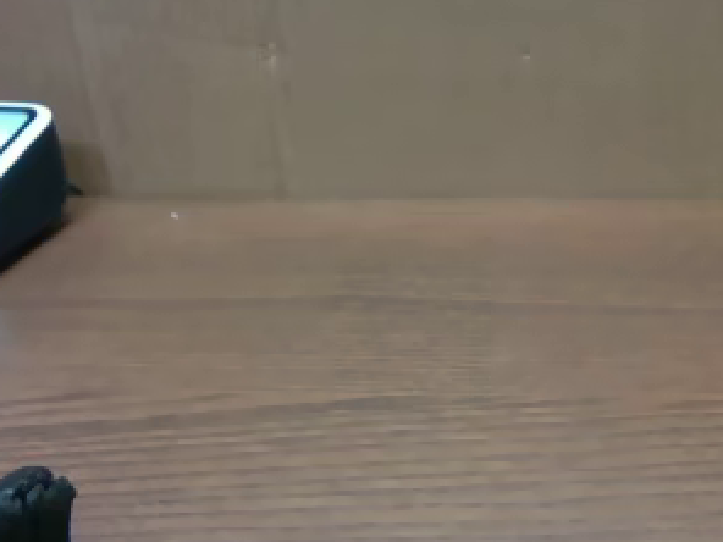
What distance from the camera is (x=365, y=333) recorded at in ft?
1.547

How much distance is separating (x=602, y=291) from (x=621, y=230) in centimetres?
9.1

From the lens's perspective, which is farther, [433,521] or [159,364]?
[159,364]

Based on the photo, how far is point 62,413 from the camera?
432mm

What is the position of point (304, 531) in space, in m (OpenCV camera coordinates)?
(-0.022, 0.108, 0.343)

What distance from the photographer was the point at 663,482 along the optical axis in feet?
1.119

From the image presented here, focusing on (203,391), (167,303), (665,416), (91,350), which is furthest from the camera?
(167,303)

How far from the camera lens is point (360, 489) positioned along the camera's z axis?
0.361m

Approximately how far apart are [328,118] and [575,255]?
0.730ft

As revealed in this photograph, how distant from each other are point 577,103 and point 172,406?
0.360 m

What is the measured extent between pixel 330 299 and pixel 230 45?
227 mm

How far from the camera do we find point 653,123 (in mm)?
580

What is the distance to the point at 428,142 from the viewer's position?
2.034ft

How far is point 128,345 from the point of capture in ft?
1.583

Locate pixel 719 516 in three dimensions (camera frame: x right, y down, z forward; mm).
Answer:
(151, 104, 321)

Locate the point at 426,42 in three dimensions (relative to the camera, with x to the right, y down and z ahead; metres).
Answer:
(0.049, -0.170, 0.583)

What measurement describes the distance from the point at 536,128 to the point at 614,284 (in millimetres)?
161

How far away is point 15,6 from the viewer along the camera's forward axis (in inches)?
24.67

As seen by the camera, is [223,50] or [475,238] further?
[223,50]

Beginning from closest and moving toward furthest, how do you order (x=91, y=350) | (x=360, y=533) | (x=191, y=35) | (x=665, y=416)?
(x=360, y=533), (x=665, y=416), (x=91, y=350), (x=191, y=35)

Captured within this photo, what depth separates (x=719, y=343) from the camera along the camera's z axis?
1.399ft

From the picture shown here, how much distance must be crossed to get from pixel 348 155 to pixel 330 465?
1.043 ft

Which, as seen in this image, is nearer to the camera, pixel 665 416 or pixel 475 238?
pixel 665 416
